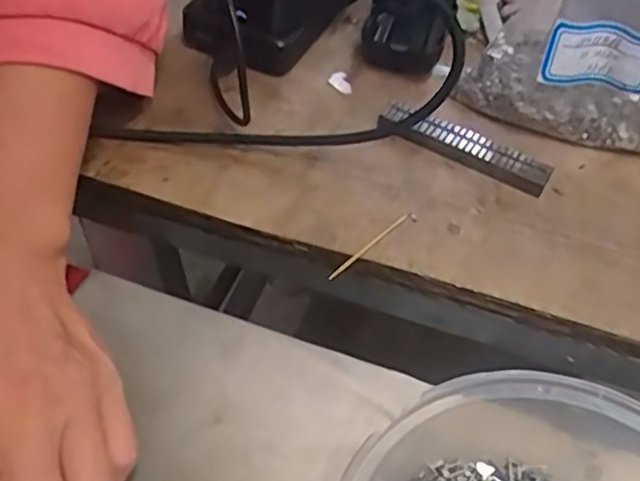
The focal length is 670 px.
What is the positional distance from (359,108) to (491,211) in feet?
0.326

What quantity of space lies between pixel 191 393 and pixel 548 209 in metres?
0.204

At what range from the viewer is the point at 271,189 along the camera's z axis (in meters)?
0.348

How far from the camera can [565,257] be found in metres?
0.331

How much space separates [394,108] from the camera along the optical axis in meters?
0.381

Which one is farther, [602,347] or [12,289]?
[602,347]

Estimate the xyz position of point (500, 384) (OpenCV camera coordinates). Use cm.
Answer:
(6.2, 4.9, 22.9)

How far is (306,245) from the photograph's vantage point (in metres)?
0.324

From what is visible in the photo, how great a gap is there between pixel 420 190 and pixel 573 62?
109 millimetres

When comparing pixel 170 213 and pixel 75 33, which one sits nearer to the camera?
pixel 75 33

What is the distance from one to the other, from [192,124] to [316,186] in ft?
0.271

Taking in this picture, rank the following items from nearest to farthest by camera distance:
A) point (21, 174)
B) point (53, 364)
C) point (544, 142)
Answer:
point (53, 364) → point (21, 174) → point (544, 142)

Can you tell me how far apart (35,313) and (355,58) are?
0.263m

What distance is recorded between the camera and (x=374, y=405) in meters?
0.298

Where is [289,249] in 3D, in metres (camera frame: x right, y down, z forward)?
(-0.015, 0.004, 0.328)

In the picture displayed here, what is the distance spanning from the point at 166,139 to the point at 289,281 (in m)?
0.104

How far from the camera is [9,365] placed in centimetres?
22.1

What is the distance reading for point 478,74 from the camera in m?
0.396

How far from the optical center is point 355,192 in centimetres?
34.6

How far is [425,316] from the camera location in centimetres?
36.3

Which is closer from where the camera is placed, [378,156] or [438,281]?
[438,281]

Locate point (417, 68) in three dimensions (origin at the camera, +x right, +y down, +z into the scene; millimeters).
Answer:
(61, -108, 417)

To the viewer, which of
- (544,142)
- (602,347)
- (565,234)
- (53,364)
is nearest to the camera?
(53,364)
